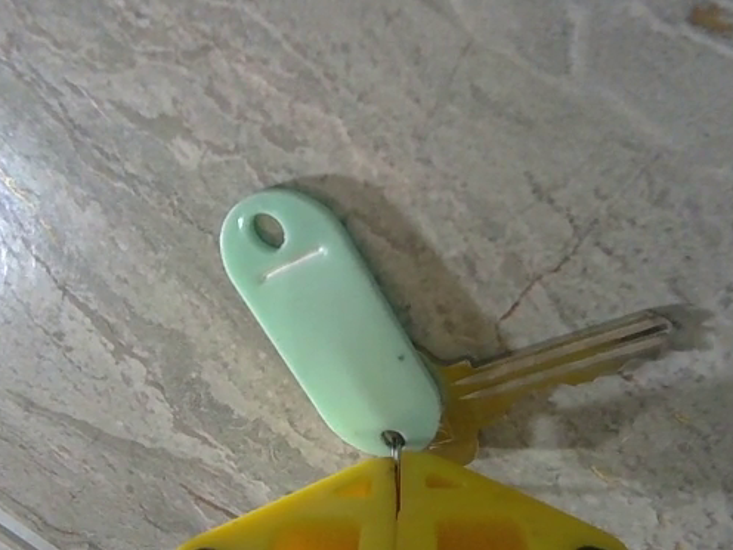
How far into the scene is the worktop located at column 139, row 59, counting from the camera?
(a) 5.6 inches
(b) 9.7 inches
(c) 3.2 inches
c
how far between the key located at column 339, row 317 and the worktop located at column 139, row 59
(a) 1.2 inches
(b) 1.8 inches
b
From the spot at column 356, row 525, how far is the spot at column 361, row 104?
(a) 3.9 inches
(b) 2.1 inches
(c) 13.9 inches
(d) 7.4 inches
b
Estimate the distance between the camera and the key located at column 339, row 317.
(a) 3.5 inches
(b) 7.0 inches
a
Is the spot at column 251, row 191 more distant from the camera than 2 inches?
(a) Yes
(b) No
a
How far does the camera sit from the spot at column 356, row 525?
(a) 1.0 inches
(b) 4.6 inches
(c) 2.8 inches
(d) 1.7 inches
c
